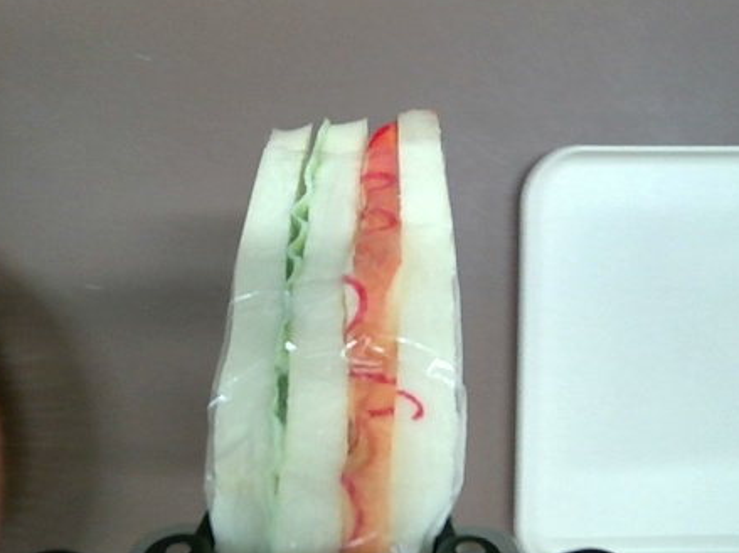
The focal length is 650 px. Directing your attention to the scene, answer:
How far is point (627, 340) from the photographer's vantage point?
0.40 metres

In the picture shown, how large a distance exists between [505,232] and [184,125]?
0.20 metres

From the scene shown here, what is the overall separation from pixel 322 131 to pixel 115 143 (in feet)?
0.86

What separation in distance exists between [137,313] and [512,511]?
26.6 centimetres

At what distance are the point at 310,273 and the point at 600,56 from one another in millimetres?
311

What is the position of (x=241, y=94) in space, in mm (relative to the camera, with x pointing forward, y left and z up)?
(390, 76, 108)

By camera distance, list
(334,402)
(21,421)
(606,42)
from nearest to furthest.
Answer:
(334,402) → (606,42) → (21,421)

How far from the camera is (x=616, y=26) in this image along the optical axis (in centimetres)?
38.1

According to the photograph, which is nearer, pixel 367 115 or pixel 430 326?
pixel 430 326

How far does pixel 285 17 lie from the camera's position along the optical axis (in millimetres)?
386

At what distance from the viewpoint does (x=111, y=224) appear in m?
0.40

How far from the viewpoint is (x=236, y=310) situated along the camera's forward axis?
0.14 metres

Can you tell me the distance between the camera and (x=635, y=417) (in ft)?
1.31

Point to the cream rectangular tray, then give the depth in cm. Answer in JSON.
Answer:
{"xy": [717, 362], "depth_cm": 39.6}

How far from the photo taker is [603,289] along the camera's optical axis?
393 millimetres

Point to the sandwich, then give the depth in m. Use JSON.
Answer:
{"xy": [340, 410], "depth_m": 0.125}

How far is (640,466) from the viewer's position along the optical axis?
402mm

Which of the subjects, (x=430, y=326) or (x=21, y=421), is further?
(x=21, y=421)

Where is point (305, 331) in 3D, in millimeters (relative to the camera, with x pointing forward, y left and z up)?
(135, 13, -11)
